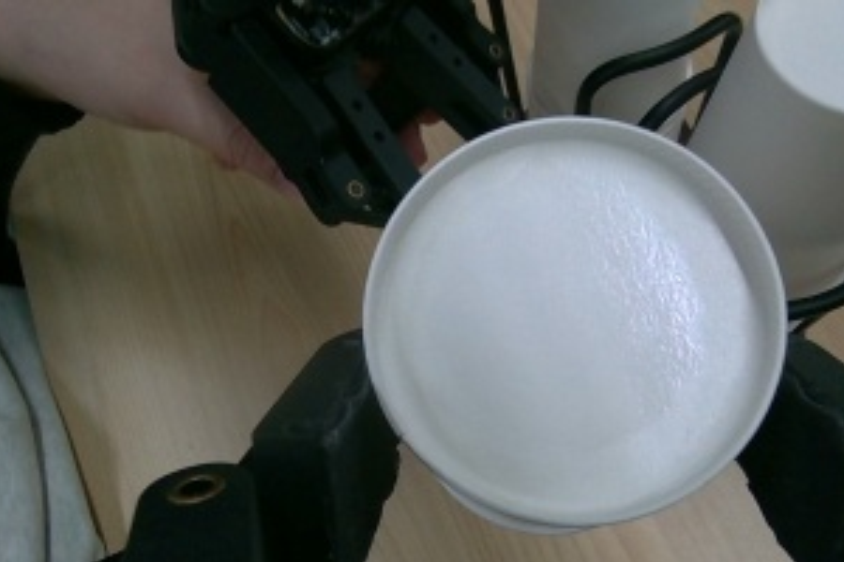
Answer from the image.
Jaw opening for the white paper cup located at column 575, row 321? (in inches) 2 inches
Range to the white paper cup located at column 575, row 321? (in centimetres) 8 centimetres
